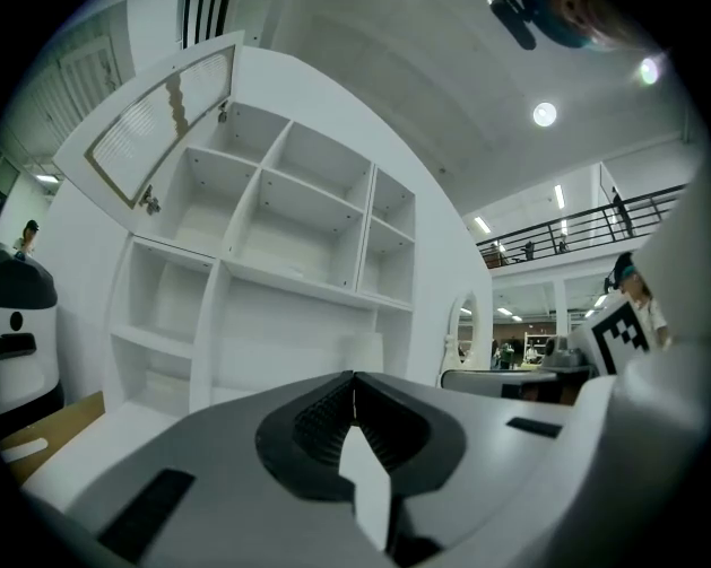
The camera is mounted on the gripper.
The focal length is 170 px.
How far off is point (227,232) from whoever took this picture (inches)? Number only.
15.1

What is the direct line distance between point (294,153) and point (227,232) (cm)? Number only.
59.0

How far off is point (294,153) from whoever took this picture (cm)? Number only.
68.8

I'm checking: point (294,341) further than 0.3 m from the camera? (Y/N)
Y

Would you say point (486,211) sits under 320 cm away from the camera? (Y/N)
N

